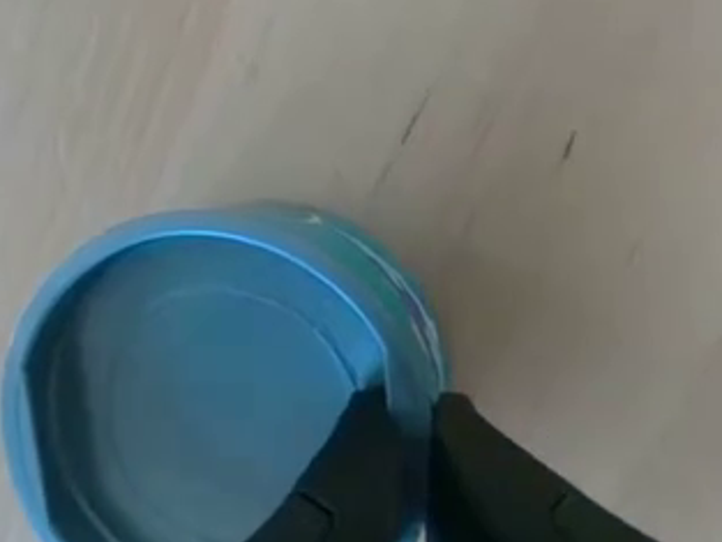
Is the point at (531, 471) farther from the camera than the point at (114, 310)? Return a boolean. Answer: False
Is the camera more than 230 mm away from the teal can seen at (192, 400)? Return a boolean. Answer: False
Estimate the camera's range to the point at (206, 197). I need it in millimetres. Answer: Approx. 133 mm
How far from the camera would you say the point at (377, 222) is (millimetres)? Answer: Approx. 128 mm
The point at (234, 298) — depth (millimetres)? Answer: Approx. 111 mm
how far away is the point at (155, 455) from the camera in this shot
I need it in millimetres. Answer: Approx. 117 mm
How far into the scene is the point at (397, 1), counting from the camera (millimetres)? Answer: Approx. 122 mm
